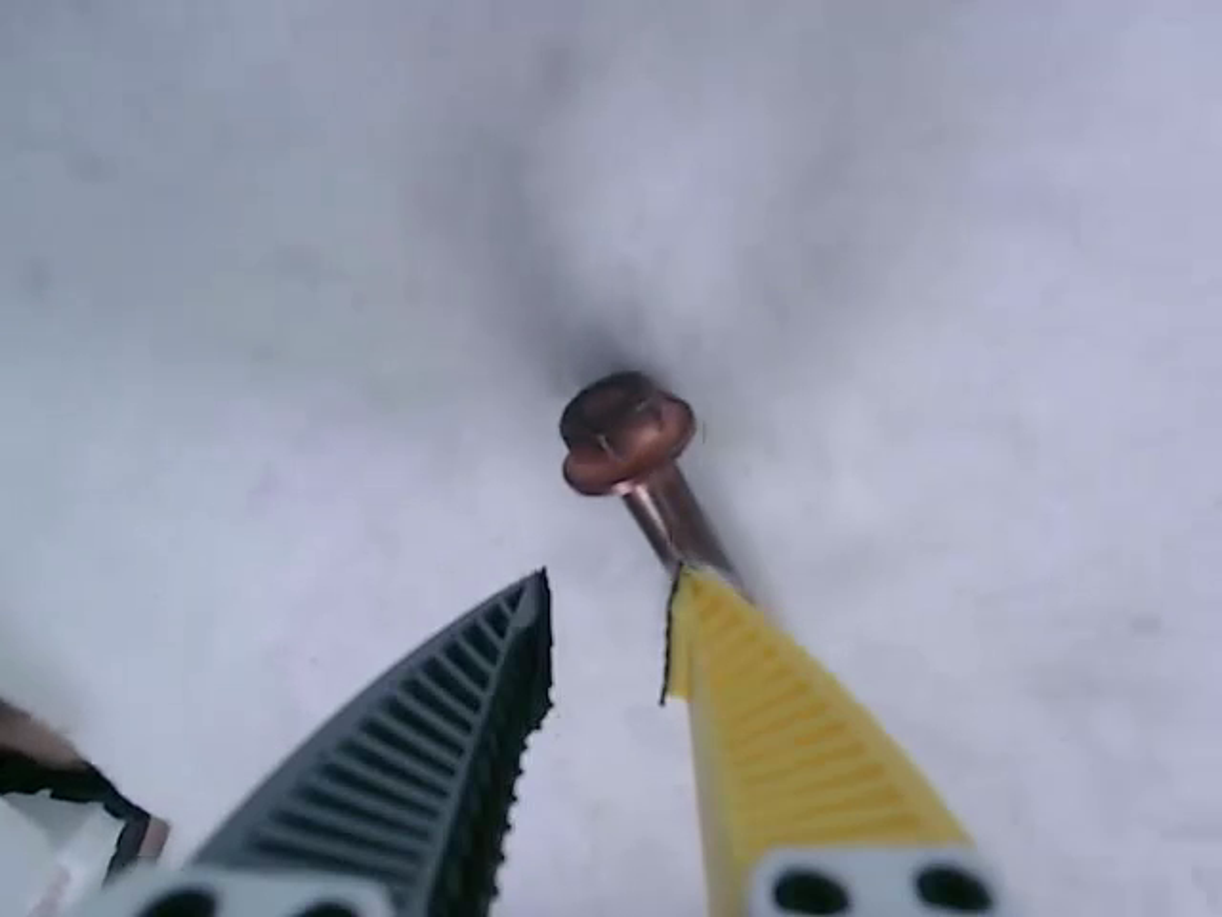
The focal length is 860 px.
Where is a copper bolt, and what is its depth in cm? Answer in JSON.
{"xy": [625, 430], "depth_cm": 11.9}
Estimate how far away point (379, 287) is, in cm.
13.2
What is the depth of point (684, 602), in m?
0.118
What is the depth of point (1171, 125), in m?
0.104
